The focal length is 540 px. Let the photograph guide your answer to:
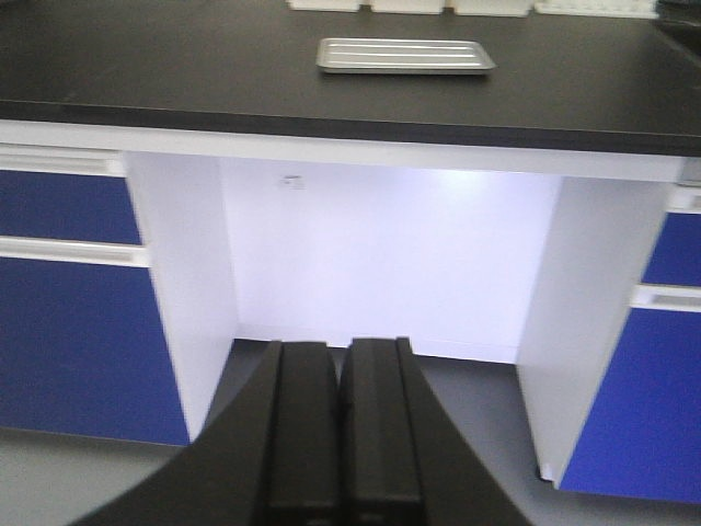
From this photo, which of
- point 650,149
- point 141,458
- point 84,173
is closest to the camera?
point 650,149

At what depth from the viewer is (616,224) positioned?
30.25 inches

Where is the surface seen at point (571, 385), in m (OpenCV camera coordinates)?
(0.384, 0.239, 0.916)

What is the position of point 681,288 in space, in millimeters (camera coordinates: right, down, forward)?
(437, 60, 705)

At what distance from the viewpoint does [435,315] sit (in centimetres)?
125.4

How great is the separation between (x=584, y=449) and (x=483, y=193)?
484mm

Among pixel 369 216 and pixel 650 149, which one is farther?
pixel 369 216

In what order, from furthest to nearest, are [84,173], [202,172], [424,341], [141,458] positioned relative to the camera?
[424,341] → [141,458] → [202,172] → [84,173]

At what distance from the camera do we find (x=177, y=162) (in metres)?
0.85

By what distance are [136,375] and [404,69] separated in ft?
2.11

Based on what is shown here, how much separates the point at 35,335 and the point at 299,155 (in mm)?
555

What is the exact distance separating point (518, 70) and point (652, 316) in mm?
378

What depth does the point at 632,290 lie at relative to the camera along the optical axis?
2.361 ft

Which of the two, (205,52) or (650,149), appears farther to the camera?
(205,52)

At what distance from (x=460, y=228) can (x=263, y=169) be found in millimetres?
422

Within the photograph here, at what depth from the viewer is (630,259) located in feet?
2.36

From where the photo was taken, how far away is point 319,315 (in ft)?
4.21

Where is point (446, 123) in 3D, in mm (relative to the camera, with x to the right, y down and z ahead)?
(115, -131, 597)

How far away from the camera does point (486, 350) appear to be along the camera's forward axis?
1.30 m

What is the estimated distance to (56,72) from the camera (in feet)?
2.30

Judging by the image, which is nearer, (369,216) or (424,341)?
(369,216)

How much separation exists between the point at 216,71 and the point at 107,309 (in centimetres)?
39.4

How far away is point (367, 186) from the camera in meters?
1.09
